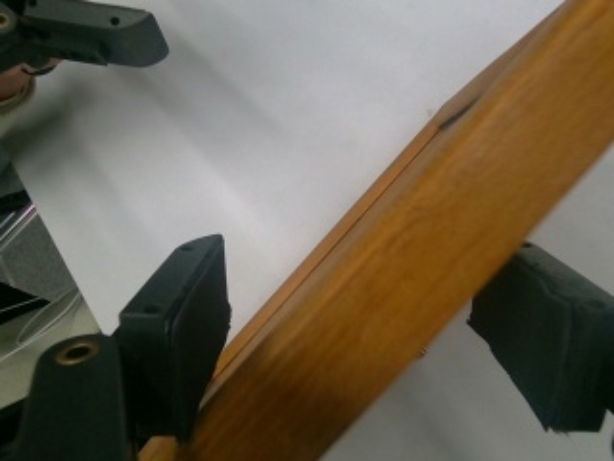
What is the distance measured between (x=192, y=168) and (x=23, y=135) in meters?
0.15

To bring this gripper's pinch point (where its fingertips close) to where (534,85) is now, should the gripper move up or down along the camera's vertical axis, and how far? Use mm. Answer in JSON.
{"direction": "up", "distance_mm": 31}

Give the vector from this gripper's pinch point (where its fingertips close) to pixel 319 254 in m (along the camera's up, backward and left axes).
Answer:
(-0.005, -0.081, 0.005)

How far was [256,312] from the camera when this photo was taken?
20.4 cm

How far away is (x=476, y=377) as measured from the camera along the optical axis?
0.16m

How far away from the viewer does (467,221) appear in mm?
70

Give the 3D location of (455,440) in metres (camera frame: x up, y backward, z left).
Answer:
(-0.082, -0.161, -0.058)

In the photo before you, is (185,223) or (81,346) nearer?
(81,346)

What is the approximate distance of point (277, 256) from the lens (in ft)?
0.68

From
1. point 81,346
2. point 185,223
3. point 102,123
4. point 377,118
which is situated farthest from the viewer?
point 102,123

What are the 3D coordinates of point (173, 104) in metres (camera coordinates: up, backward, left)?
(0.077, -0.255, 0.081)

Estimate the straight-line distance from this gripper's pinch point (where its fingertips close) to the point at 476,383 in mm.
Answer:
94

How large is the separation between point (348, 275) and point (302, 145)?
157 mm

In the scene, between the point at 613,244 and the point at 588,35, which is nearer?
the point at 588,35

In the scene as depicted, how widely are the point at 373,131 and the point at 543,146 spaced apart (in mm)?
143

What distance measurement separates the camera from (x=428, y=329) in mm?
71

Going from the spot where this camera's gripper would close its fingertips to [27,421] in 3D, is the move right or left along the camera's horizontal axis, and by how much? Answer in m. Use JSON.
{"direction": "left", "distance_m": 0.044}

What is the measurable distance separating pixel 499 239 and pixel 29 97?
0.955 ft

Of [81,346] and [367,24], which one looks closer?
[81,346]

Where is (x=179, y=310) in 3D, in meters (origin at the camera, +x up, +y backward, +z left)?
(-0.013, -0.067, 0.020)

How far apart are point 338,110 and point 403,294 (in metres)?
0.16

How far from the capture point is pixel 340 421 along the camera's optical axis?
2.84 inches

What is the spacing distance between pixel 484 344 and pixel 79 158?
0.848ft

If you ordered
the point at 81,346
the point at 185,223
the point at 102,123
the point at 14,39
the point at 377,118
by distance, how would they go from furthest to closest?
1. the point at 102,123
2. the point at 185,223
3. the point at 377,118
4. the point at 14,39
5. the point at 81,346

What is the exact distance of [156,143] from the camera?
252mm

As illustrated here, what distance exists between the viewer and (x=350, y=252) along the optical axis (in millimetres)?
74

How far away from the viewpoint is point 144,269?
23.2 cm
